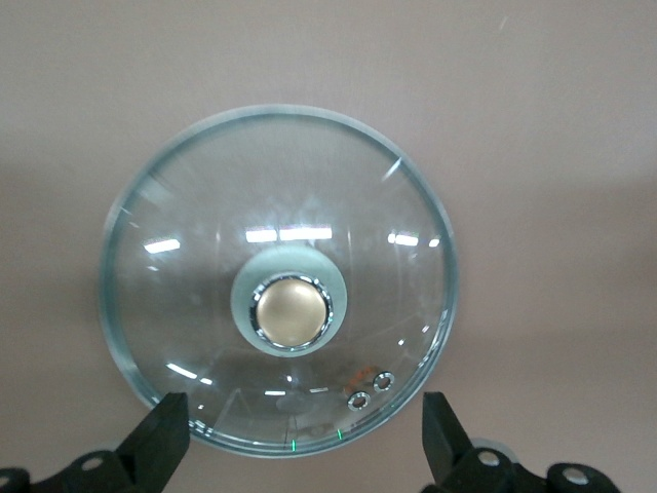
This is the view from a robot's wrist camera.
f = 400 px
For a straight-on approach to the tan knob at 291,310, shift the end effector 1.2 cm to the left and 2.4 cm up.
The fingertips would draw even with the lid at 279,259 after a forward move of 7.7 cm.
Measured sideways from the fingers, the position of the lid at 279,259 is 2.1 cm to the left.
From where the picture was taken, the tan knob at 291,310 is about 22.1 cm away.
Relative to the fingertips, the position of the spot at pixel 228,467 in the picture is lower.
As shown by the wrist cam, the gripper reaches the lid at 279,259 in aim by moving up.
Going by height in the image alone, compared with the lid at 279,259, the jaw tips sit lower.
